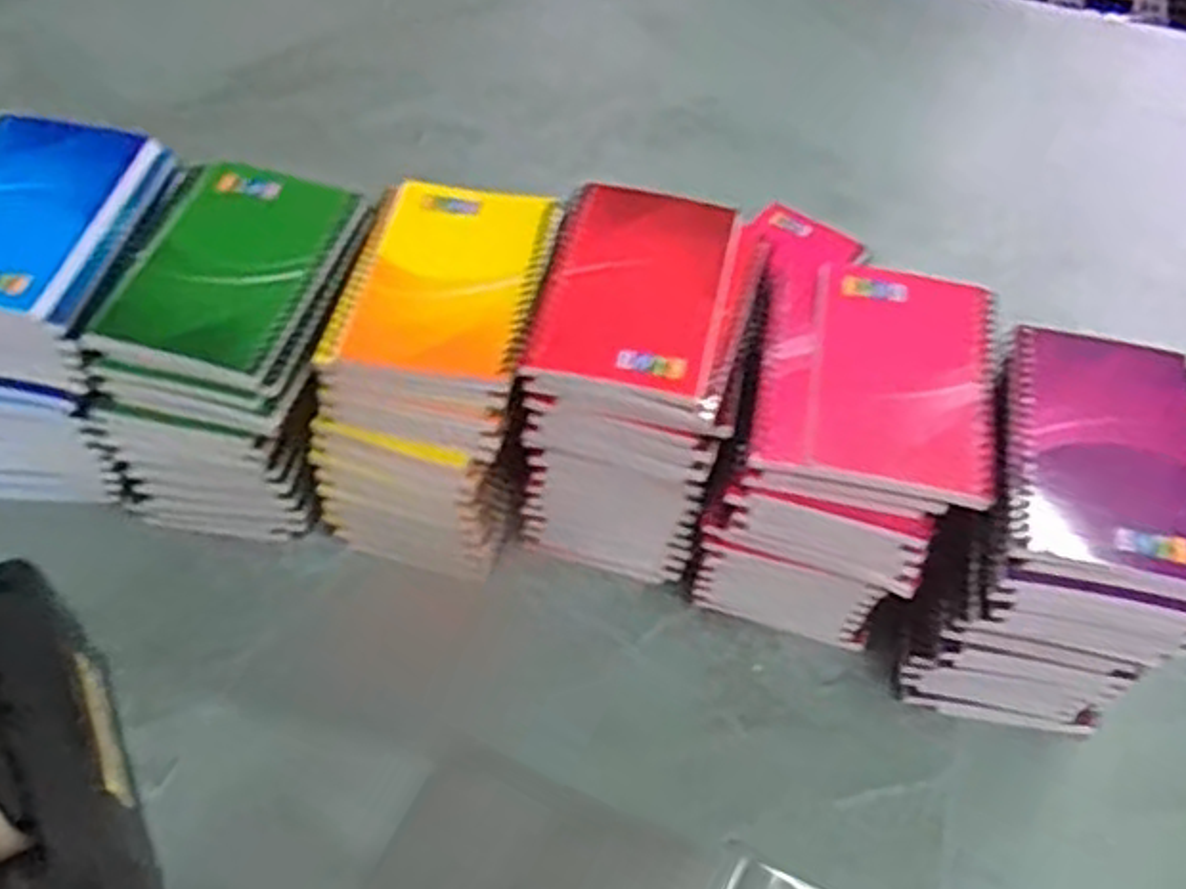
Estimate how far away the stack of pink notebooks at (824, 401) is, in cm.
54.2
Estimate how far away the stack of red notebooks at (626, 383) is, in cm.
55.7
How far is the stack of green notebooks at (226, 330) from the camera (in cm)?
56.5
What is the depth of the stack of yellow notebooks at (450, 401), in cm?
56.4
